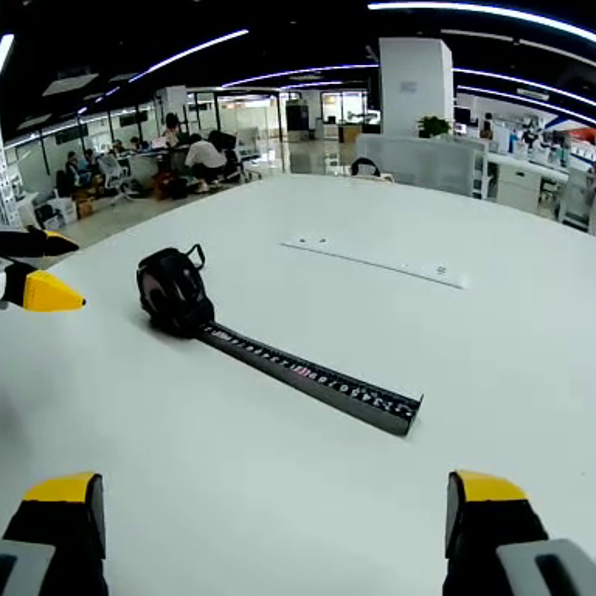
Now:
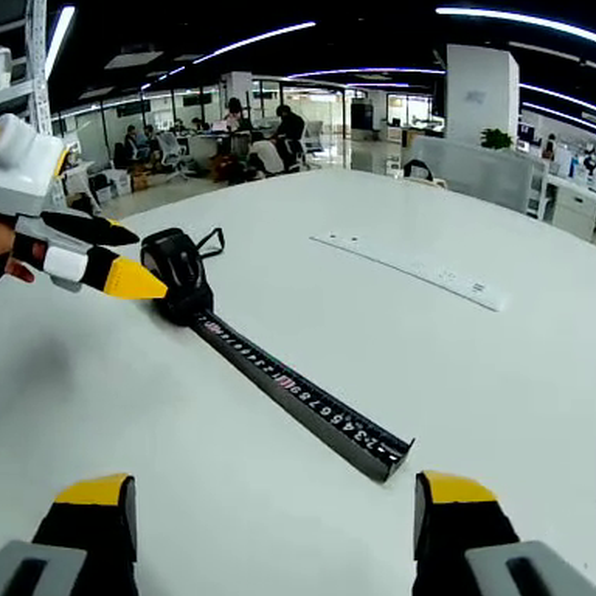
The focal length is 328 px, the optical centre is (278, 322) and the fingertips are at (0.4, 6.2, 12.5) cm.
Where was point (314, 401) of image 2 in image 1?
[331, 382]
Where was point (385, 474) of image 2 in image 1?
[406, 429]
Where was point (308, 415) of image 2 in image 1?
[329, 394]
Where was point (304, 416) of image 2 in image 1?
[326, 396]
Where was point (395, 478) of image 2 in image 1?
[413, 432]
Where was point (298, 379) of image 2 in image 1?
[312, 367]
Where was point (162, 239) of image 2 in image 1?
[162, 260]
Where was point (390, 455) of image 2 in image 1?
[406, 412]
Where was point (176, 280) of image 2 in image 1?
[180, 296]
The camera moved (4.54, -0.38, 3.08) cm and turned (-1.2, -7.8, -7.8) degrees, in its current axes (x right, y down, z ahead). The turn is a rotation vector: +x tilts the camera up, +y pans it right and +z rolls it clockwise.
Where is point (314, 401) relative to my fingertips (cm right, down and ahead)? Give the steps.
Same point in image 1: (331, 382)
Lens distortion: small
With the camera's turn undone = (331, 382) rotated by (1.2, 7.8, 7.8) degrees = (369, 387)
Parallax in x = 369 - 314 = 55 px
Pixels from centre = 369 - 278 = 91 px
Depth = (focal length * move right - pixels from centre * move ahead) / parallax = (328 * 4.54 - 91 * 3.08) / 55 = (1489.12 - 280.28) / 55 = 1208.84 / 55 = 22.0 cm
Right of the camera = (x - centre x) * depth / focal length = (314 - 278) * 22.0 / 328 = 2.4 cm
Down from the camera = (y - centre y) * depth / focal length = (401 - 322) * 22.0 / 328 = 5.3 cm
From the fingertips = (right, down, depth) - fingertips = (2.4, 5.3, 22.0) - (0.4, 6.2, 12.5) = (2.0, -0.9, 9.5) cm
Between the fingers? no
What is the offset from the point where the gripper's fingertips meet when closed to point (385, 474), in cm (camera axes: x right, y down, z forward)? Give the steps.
Same point in image 1: (406, 429)
Lens distortion: large, but it mostly cancels out here
With the camera's turn undone = (406, 429) rotated by (1.2, 7.8, 7.8) degrees = (443, 448)
Parallax in x = 443 - 385 = 58 px
Pixels from centre = 443 - 278 = 165 px
Depth = (focal length * move right - pixels from centre * move ahead) / parallax = (328 * 4.54 - 165 * 3.08) / 58 = (1489.12 - 508.2) / 58 = 980.92 / 58 = 16.9 cm
Right of the camera: about 6.3 cm
Down from the camera: about 8.8 cm
From the fingertips = (right, down, depth) - fingertips = (6.3, 8.8, 16.9) - (0.4, 6.2, 12.5) = (5.9, 2.6, 4.4) cm
Between the fingers? no
